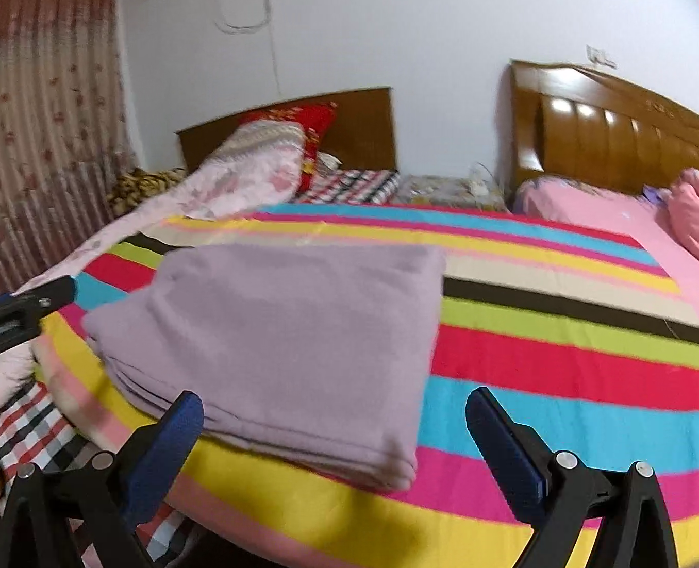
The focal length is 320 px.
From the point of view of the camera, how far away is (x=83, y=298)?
418mm

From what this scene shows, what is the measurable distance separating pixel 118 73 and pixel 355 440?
283.8 cm

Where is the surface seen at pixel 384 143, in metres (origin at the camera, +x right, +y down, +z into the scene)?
(0.186, -0.735, 1.546)

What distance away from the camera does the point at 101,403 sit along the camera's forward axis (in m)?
0.224

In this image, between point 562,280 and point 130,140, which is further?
point 130,140

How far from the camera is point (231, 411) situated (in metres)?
0.173

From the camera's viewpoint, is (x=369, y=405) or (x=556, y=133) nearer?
(x=369, y=405)

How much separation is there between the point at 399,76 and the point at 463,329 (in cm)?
152.6

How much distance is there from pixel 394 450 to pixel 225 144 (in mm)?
1703

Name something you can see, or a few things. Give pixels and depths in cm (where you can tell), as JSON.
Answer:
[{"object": "pink cover", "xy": [616, 221]}, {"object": "striped blanket", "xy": [565, 355], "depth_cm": 24.2}, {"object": "pants", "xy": [277, 345], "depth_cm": 21.9}, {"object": "wooden headboard", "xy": [616, 134]}]

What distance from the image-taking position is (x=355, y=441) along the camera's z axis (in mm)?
154

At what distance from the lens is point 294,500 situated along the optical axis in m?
0.161

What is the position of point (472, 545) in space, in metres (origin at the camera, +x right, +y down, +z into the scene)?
(0.072, 0.144, 0.123)

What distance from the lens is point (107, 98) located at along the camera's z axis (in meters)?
1.550

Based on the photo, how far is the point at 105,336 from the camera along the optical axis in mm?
218

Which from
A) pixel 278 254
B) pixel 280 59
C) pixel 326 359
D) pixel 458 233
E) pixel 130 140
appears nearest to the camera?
pixel 326 359

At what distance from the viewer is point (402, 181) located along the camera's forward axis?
4.976ft

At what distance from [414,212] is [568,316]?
1.136ft
